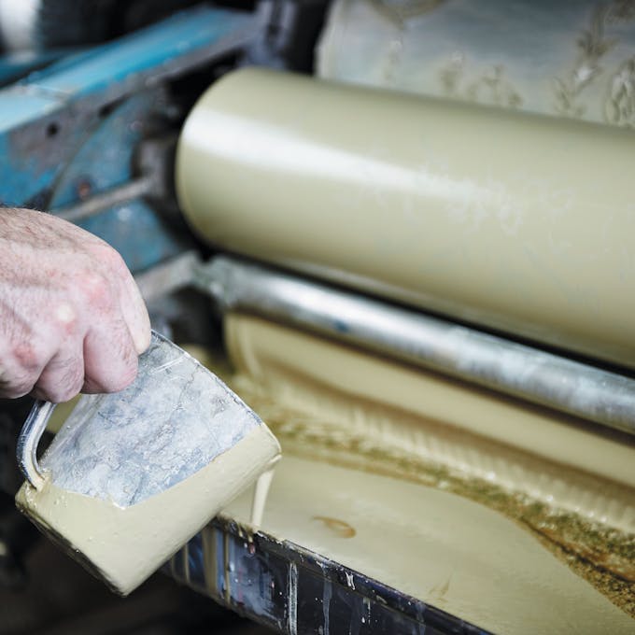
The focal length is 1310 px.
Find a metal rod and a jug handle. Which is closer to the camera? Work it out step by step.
Metal rod: pixel (106, 199), depth ~ 101.7 cm
Jug handle: pixel (33, 442), depth ~ 69.0 cm
Compare the depths: 69.0 < 101.7
Answer: jug handle
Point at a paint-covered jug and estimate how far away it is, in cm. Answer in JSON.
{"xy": [141, 465], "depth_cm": 69.6}
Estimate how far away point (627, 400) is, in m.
0.808
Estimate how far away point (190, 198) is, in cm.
100.2
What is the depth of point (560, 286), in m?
0.811
